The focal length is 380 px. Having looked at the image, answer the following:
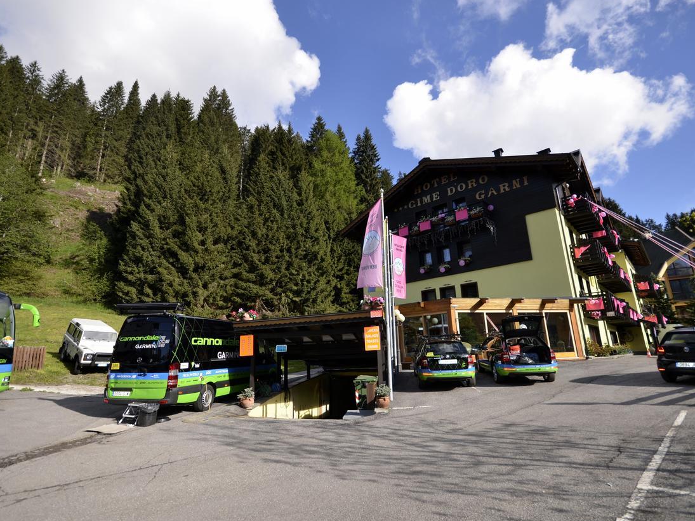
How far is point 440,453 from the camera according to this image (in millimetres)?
6036

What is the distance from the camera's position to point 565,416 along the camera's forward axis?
317 inches

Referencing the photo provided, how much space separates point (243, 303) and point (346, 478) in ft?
92.1

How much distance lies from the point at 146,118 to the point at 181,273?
3266cm

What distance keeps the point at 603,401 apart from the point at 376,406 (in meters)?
5.81

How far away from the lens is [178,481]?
17.2 feet

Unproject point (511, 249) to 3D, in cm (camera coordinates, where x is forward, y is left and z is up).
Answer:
(2598, -1125, 79)

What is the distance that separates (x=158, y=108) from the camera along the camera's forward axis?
52425 millimetres

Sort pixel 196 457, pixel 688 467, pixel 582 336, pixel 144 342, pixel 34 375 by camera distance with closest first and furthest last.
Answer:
pixel 688 467 → pixel 196 457 → pixel 144 342 → pixel 34 375 → pixel 582 336

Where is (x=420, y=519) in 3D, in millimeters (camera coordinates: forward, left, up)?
(3688, -708, -2501)

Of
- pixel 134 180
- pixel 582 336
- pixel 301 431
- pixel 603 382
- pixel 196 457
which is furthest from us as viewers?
pixel 134 180

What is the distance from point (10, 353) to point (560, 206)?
92.7 ft

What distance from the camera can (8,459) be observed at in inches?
270

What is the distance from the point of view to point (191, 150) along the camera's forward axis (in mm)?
40139

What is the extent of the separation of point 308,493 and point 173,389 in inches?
276

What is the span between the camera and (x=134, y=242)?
101ft

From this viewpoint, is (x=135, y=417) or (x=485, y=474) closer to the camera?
(x=485, y=474)

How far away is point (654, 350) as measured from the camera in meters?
34.2

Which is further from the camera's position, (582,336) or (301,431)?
(582,336)

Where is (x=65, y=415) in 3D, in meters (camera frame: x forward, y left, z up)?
(10.53, 7.74, -4.24)

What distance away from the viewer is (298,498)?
14.4 ft

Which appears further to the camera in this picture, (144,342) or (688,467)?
(144,342)

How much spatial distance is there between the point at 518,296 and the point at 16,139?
6320 cm
